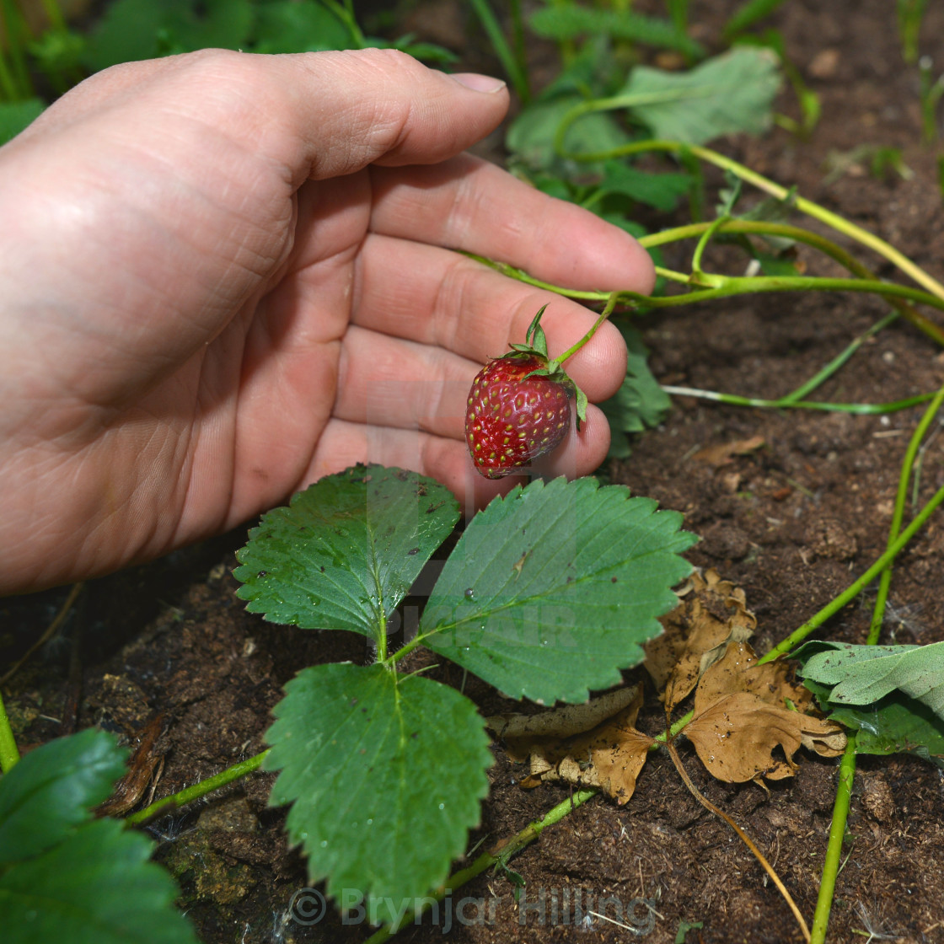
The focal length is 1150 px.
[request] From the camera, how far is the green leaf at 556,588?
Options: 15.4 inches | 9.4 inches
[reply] 9.4 inches
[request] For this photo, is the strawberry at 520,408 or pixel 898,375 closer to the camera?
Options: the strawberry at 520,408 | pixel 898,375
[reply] the strawberry at 520,408
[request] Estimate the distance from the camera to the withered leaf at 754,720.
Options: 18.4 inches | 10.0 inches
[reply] 10.0 inches
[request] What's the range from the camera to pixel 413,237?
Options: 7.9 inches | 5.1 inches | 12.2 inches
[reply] 12.2 inches
